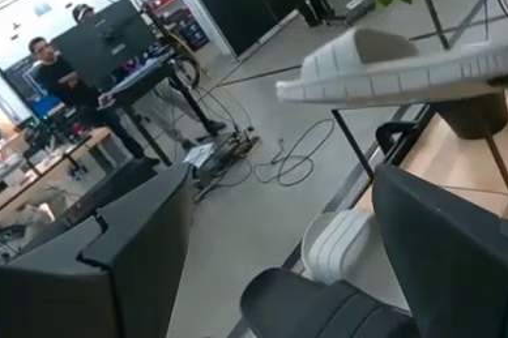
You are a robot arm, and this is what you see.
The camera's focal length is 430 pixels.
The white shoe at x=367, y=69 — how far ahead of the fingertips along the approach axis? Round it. I'd say 24 centimeters.
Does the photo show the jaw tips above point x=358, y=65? No.
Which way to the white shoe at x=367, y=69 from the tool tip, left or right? For the white shoe at x=367, y=69, it's right.
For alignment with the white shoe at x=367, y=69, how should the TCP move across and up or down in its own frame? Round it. The gripper should go 9 centimeters right and 3 centimeters down.
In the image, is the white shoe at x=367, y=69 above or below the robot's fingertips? In the image, the white shoe at x=367, y=69 is above the robot's fingertips.
